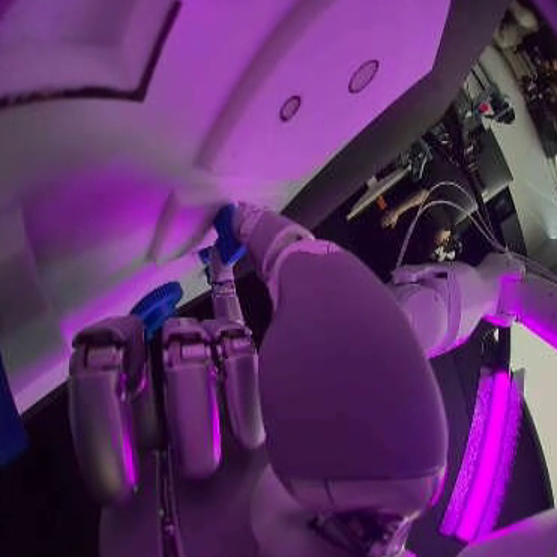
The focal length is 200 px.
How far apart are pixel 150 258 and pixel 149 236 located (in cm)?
2.3

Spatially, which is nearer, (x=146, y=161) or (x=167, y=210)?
(x=146, y=161)

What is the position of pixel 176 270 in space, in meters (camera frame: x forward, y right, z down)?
(0.170, -0.093, -0.007)

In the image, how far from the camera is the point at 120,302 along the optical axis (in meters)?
0.129

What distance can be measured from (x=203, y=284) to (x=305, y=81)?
0.255m

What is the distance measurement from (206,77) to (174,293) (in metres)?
0.162

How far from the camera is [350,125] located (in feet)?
0.462

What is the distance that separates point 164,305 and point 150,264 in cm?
6.2

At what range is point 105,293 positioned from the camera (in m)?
0.103

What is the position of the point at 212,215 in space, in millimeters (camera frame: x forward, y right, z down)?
(124, -42, -33)

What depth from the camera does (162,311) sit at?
0.179 m

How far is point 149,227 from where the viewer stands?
0.095 meters

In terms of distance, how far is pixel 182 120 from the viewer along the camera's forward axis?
0.062 meters

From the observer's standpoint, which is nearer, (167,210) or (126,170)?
(126,170)

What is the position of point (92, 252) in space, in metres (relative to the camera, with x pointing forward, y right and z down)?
(0.071, -0.088, -0.012)

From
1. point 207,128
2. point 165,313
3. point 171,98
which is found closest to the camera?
point 171,98

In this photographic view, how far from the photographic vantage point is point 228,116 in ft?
0.235

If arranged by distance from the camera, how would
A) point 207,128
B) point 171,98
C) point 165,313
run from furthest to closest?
point 165,313 > point 207,128 > point 171,98

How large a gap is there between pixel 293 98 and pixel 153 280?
0.481ft

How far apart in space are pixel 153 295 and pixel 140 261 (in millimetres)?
60

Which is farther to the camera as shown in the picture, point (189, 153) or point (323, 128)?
point (323, 128)

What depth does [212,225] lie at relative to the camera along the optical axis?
13.6 cm

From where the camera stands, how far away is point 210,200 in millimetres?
108
